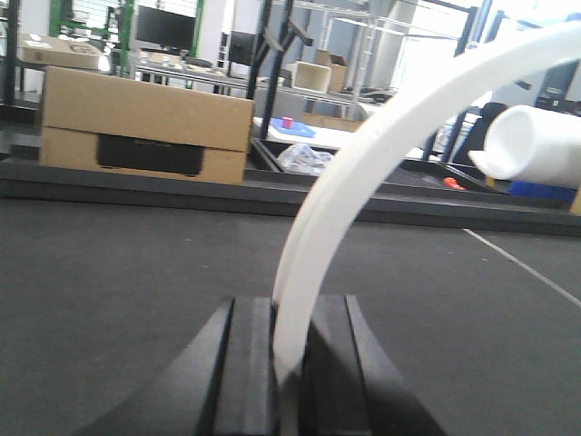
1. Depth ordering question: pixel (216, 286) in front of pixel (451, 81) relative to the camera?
no
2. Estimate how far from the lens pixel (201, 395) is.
approximately 3 inches
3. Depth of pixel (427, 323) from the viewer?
approximately 33 inches
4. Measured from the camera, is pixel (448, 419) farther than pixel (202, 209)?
no
